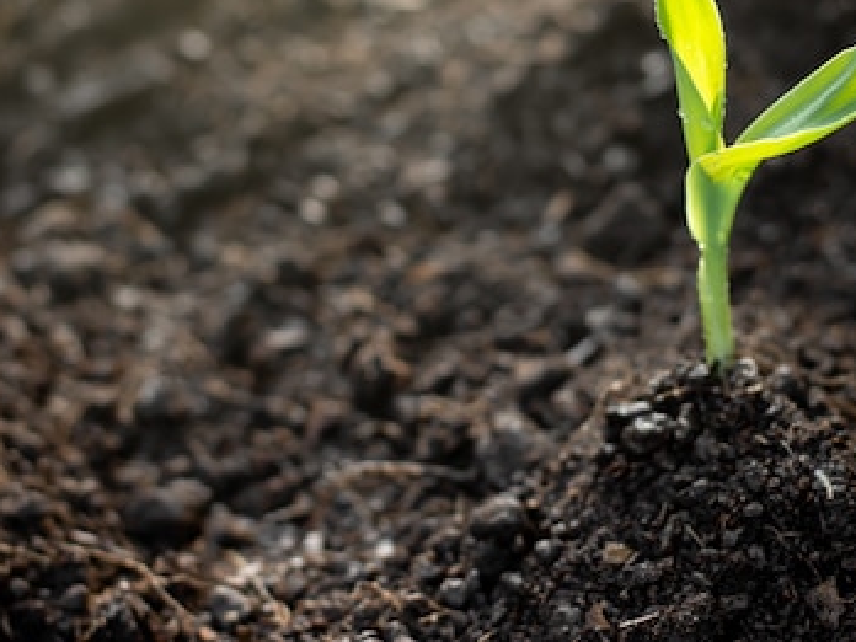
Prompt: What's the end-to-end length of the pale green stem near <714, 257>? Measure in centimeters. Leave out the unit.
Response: 2.1

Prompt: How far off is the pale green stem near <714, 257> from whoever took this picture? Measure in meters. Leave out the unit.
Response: 0.267

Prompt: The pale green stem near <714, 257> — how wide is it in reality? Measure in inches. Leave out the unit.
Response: 0.1

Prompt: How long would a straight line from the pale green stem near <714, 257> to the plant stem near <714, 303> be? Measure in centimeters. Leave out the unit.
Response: 0.7

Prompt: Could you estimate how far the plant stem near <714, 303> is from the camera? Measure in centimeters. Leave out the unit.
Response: 27.1

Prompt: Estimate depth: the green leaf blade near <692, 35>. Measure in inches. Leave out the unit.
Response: 10.0

